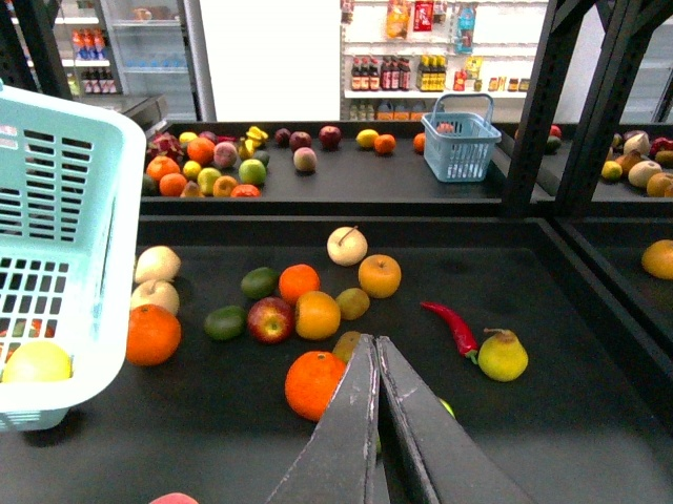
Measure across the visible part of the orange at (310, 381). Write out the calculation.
True size ≈ 9.4 cm
Edges: (295, 412), (325, 352)
Size in the image = √((325 − 295)² + (412 − 352)²) = 67 px
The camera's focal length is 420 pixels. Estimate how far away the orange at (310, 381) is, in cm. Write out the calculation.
Depth = focal length × true size ÷ size in the image = 420 × 9.4 ÷ 67 = 58.9 cm
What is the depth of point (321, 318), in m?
0.727
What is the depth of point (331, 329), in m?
0.737
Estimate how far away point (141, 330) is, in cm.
66.6
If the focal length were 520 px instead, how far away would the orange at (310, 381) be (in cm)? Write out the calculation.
Depth = focal length × true size ÷ size in the image = 520 × 9.4 ÷ 67 = 73.0 cm
